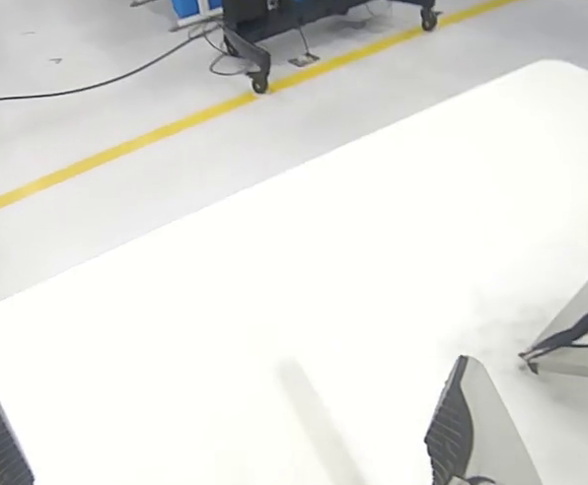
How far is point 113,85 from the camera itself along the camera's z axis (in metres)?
2.435

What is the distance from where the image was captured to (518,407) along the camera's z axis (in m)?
0.317

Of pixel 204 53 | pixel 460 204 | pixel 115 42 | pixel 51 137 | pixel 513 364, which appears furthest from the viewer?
pixel 115 42

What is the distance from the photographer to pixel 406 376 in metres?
0.339

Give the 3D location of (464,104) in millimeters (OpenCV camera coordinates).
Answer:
(195, -156, 614)

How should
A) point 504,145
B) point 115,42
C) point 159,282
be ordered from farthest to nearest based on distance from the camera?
1. point 115,42
2. point 504,145
3. point 159,282

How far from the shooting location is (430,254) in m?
0.429

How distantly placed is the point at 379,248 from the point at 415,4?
2405 millimetres

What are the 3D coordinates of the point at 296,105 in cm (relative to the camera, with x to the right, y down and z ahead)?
(0.3, -55.0, 209.6)

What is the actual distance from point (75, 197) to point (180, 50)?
1.262 meters

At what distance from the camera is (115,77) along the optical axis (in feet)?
8.276

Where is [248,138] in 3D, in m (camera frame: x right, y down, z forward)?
(-0.182, -0.398, 1.939)

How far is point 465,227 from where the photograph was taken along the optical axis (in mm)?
454

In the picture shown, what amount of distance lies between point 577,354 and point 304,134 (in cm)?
173.4

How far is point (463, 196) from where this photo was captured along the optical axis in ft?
1.597

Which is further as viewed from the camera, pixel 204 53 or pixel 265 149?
pixel 204 53

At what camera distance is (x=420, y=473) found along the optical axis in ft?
0.939

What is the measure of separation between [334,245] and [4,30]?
394.7cm

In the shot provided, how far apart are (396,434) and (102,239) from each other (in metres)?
1.439

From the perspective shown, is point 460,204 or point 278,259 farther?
point 460,204

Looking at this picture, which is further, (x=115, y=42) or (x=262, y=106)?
(x=115, y=42)

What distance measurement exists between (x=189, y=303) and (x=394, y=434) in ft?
0.648

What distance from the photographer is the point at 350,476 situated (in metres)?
0.285
